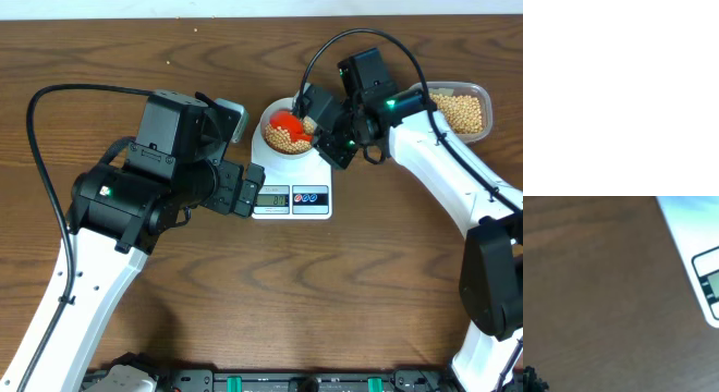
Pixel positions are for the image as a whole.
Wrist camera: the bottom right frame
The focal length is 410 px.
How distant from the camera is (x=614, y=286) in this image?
0.35m

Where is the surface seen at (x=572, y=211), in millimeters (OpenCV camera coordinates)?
(-38, -69, 362)

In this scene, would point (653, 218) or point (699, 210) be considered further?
point (653, 218)

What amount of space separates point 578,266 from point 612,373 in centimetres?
9.1

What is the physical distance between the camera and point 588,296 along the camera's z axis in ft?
1.17

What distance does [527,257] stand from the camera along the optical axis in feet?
1.20

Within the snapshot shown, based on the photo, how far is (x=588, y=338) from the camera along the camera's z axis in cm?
35.4

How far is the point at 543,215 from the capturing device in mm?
365

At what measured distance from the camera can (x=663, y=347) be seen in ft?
1.13

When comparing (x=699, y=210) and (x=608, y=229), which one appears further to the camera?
(x=608, y=229)

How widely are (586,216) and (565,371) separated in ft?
0.41

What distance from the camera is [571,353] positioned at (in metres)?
0.35

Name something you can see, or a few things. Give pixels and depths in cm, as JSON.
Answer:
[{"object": "scale", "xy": [718, 216], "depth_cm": 32.1}]

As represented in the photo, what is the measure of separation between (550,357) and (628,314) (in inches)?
2.66

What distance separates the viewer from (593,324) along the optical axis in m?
0.35

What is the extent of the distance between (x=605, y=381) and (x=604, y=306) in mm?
59

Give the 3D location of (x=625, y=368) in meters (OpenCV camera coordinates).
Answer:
(0.006, 0.059, 0.348)
